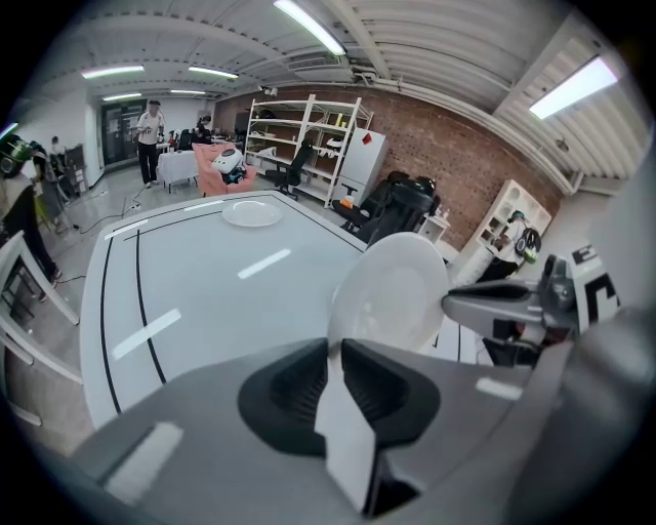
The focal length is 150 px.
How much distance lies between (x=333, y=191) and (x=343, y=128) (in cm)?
109.6

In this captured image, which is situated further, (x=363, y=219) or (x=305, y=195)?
(x=305, y=195)

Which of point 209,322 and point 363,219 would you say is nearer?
point 209,322

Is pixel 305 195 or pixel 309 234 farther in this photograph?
pixel 305 195

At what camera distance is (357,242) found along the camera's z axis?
1.379ft

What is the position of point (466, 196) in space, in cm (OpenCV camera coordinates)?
(228.1, -115.3, 204.2)

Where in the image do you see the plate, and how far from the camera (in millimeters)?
(395,291), 135 millimeters

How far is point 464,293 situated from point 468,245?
302.2cm

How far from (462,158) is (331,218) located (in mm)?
2506

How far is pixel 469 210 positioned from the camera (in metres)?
2.103

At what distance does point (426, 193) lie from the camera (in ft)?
0.755

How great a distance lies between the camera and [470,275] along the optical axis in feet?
6.552

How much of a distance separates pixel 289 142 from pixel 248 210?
3.292m

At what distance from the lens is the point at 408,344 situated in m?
0.134

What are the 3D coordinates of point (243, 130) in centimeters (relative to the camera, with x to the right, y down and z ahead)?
(-273.4, -402.0, 341.3)

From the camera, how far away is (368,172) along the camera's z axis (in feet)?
7.266

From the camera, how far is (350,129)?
1988 millimetres

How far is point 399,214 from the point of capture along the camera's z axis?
10.44 inches
